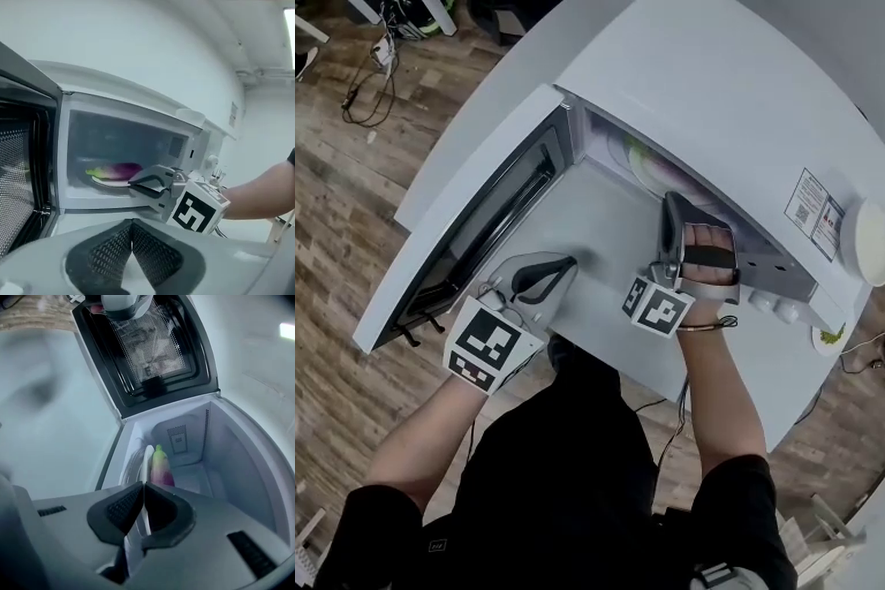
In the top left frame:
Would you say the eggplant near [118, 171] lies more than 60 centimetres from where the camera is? no
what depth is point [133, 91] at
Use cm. The camera is 130.7 centimetres from point [133, 91].
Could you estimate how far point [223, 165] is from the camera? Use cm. Close to 271.1 centimetres.
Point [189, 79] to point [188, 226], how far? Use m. They're about 1.871 metres apart.
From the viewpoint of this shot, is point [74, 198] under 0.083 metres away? no
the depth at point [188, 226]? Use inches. It's roughly 5.6 inches from the lens.
